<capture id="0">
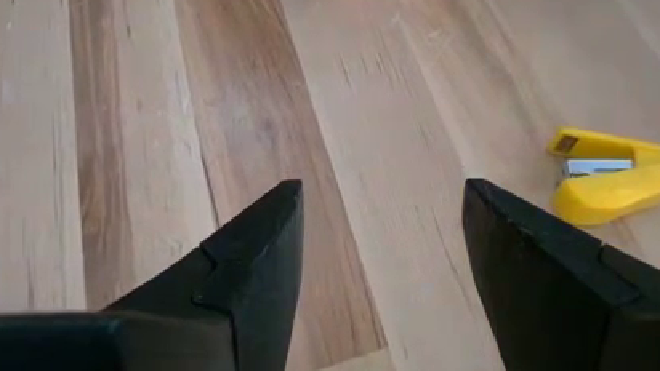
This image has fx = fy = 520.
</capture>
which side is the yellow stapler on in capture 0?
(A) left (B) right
B

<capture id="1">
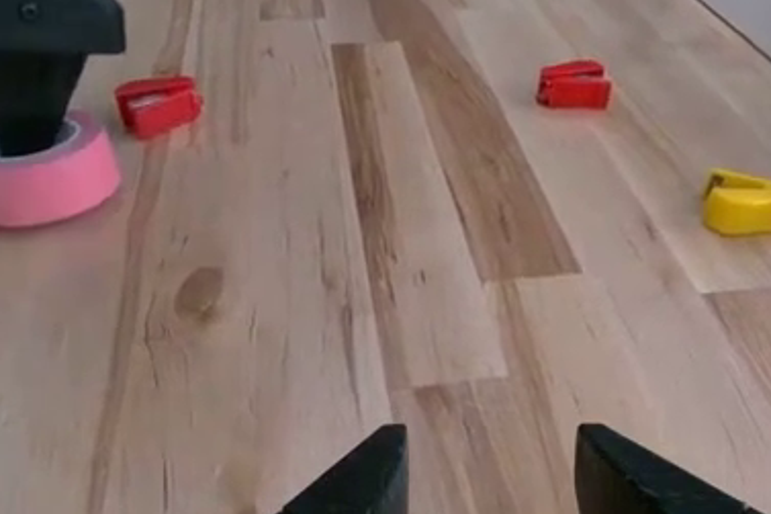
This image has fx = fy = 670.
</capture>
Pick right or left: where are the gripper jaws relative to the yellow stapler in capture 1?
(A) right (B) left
B

